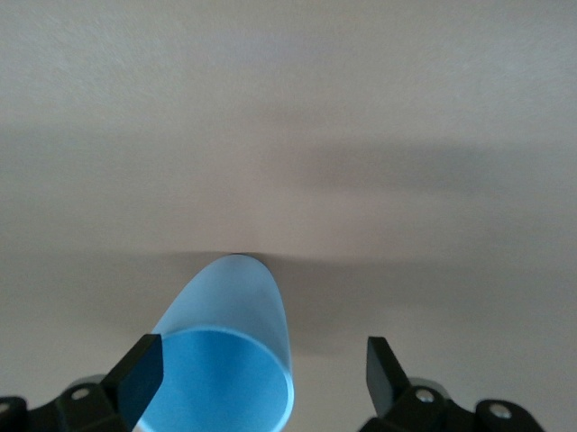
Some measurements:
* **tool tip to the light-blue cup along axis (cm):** 4.4
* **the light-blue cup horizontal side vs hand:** left
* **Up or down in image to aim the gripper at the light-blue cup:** down
